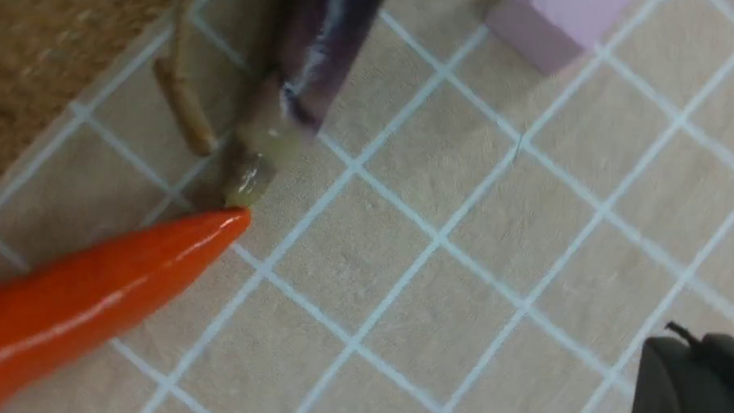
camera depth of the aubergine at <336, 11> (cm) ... 22.3
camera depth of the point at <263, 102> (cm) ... 22.6
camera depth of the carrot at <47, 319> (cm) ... 21.3
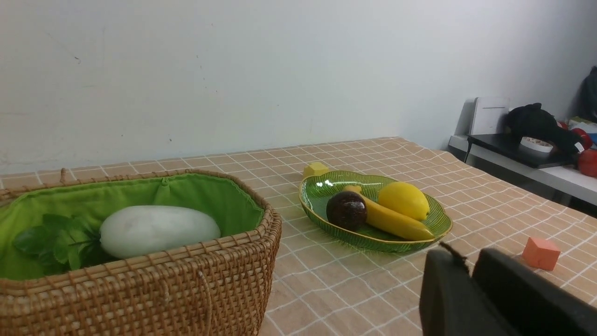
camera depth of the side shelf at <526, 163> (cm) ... 135.7
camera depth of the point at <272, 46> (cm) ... 91.6
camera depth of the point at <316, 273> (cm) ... 56.8
